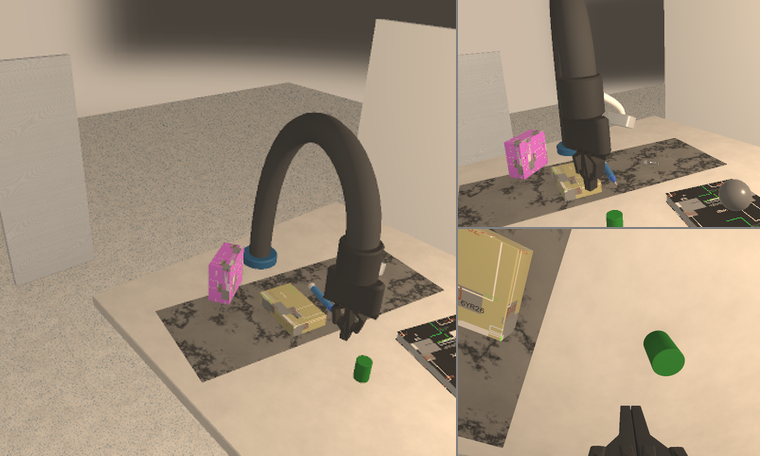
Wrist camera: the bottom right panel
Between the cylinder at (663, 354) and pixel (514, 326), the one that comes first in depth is the cylinder at (663, 354).
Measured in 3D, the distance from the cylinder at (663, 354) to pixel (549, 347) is 12.3 centimeters.
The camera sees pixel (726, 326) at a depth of 18.1 centimeters.
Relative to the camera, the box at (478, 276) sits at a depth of 12.9 centimeters.
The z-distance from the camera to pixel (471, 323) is 14.7 centimeters.
